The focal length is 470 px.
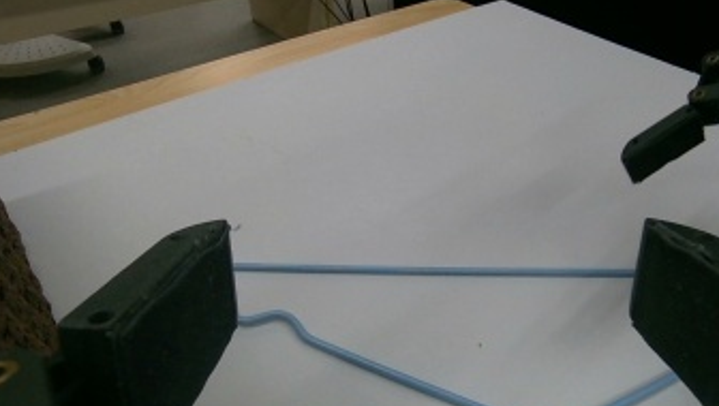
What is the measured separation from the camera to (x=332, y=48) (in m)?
0.564

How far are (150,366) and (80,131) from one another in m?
0.397

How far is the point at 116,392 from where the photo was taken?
0.203 ft

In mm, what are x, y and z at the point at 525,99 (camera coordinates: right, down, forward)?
(161, -101, 445)

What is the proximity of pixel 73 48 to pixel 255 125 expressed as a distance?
5.039 feet

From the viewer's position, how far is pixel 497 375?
0.235 meters

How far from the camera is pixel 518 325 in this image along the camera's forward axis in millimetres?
257

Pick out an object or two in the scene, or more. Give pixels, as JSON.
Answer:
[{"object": "blue wire hanger", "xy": [435, 272]}]

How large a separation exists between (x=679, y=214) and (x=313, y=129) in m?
0.293

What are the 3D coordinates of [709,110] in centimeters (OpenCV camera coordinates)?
(17.2, -4.6, 21.8)

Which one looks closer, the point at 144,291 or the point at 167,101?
the point at 144,291

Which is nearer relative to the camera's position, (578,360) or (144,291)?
(144,291)

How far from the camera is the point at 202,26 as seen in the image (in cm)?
197.1

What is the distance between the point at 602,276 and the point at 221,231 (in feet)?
0.870

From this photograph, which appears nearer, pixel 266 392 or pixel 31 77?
pixel 266 392

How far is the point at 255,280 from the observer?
0.924 ft

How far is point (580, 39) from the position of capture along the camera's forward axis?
553 mm

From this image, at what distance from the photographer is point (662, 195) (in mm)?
339
